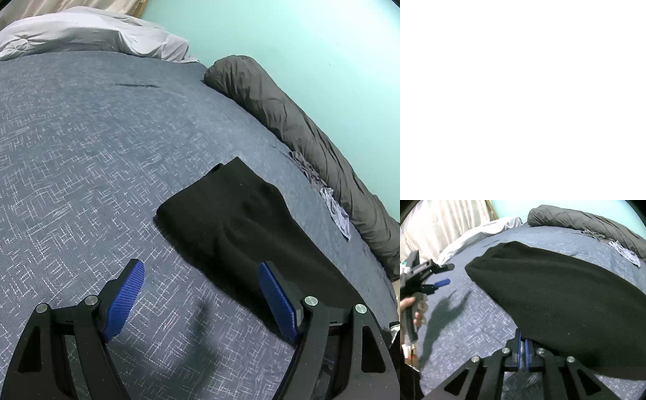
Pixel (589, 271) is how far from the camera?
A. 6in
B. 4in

A.

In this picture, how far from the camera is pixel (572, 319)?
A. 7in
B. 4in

B.

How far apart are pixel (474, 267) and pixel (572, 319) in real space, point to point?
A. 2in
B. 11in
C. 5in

B.

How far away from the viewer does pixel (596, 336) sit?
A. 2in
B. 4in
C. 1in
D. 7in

B.

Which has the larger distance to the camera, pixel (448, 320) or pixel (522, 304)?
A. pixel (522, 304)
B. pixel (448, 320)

B.

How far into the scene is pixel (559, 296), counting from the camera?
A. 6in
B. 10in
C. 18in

A.

